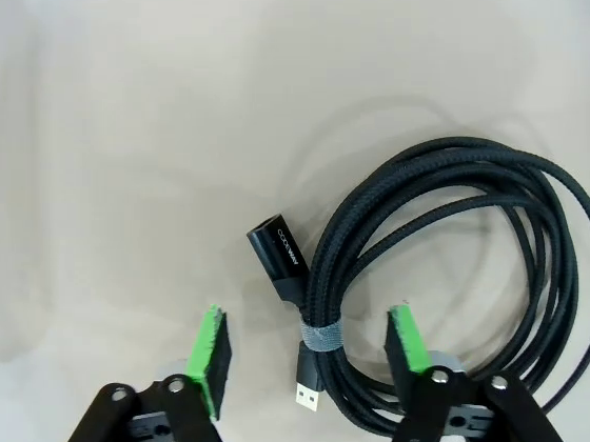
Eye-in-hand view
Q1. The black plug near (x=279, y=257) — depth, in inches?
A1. Roughly 5.5 in.

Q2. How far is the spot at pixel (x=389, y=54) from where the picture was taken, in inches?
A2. 5.4 in from the camera.

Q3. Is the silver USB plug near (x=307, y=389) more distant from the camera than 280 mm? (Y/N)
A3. N

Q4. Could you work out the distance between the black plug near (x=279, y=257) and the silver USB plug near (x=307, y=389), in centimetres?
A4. The distance is about 7.2 cm.

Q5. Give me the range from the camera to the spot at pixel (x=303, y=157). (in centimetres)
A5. 14.6 cm from the camera.

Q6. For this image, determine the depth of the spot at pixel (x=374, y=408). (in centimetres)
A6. I'd say 15.2 cm.

